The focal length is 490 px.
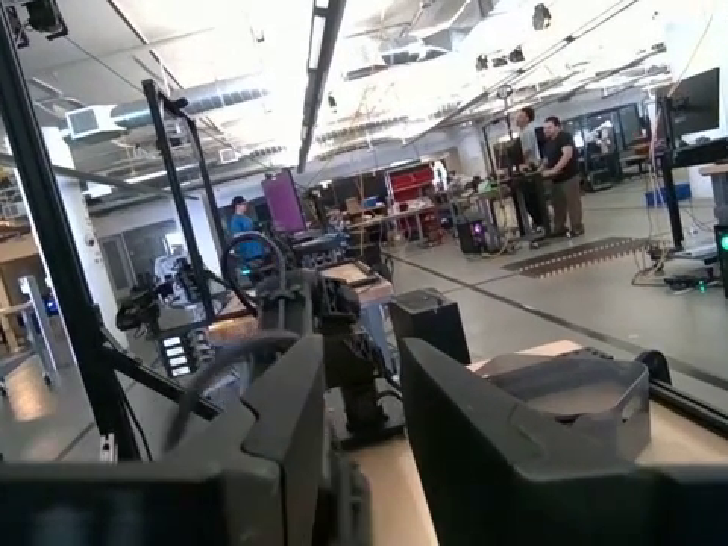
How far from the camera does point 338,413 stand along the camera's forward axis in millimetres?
775

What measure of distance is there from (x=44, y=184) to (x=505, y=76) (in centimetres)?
569.7

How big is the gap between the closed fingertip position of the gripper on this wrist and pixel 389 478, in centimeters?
55.9

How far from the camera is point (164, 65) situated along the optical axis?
4168 mm

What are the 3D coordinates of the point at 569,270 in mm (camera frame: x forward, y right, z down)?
(4721, 1895, -23)

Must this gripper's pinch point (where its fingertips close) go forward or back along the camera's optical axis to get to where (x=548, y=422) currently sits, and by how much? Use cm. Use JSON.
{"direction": "back", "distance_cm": 4.1}

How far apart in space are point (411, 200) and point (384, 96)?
1.227m

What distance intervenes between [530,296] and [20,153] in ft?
13.231

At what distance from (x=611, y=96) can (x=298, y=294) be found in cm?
643.8

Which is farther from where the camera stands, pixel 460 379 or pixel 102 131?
pixel 102 131

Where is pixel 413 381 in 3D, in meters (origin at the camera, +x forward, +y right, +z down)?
(0.095, 0.009, 0.021)

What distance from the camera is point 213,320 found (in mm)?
2060

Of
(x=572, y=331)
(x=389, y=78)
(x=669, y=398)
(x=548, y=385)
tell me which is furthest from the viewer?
(x=389, y=78)

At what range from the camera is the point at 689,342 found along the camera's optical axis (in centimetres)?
276.3

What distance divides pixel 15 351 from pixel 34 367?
0.894 feet

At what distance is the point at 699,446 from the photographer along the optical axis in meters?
0.546

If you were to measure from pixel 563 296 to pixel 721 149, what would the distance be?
4.658 feet

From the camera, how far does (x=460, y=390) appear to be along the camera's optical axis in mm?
78

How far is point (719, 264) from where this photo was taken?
359.6cm

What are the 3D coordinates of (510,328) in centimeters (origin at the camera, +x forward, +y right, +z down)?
(358.2, 102.8, 39.1)

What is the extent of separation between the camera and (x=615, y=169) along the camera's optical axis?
231.31 inches

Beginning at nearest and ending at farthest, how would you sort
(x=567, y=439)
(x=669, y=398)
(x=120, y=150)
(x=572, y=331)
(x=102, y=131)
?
1. (x=567, y=439)
2. (x=669, y=398)
3. (x=572, y=331)
4. (x=102, y=131)
5. (x=120, y=150)

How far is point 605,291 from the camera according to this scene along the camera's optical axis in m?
3.904

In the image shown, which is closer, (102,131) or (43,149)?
(43,149)

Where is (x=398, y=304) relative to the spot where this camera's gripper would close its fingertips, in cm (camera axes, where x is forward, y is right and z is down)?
(267.6, 18.4, 15.6)

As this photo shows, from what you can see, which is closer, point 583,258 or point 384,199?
point 583,258

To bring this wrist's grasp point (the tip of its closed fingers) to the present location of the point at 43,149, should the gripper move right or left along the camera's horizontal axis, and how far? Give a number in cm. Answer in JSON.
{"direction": "left", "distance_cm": 44.1}
